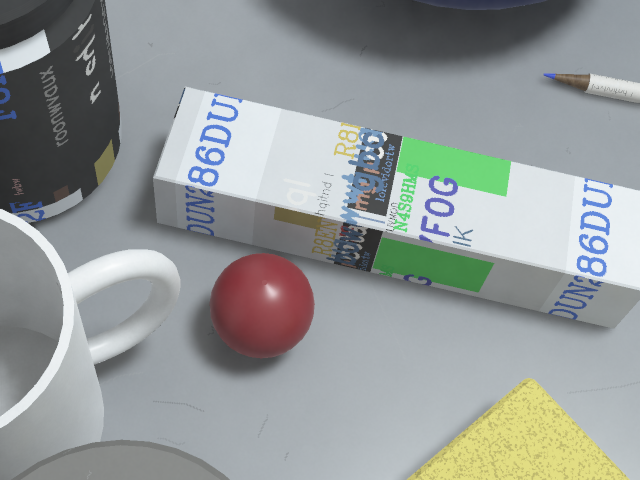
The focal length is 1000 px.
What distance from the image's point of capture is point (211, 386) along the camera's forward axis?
0.384 metres

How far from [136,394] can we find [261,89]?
0.501ft

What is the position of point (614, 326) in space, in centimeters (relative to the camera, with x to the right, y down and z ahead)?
(12.1, 3.5, 41.0)

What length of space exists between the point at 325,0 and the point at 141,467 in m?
0.298

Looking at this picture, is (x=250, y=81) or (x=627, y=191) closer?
(x=627, y=191)

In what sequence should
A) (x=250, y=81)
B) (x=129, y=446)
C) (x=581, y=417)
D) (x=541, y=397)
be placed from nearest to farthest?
(x=129, y=446), (x=541, y=397), (x=581, y=417), (x=250, y=81)

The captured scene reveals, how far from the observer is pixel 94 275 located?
0.312 m

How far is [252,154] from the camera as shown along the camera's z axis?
39.3 cm

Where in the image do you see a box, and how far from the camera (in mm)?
(400, 208), 387 mm

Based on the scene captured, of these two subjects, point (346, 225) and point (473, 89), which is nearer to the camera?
point (346, 225)

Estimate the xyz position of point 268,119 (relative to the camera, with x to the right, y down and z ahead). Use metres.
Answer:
(-0.021, -0.048, 0.401)

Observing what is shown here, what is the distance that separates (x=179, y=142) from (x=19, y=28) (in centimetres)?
9.1

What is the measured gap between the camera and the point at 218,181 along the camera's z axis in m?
0.385

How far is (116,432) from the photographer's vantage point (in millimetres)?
372

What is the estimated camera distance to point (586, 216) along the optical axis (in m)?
0.394

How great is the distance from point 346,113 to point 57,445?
0.205 metres

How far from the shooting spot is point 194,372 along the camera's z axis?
38.6cm

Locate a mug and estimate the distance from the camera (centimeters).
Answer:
(36,333), 38.4 centimeters

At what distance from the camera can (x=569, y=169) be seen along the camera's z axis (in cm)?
44.9
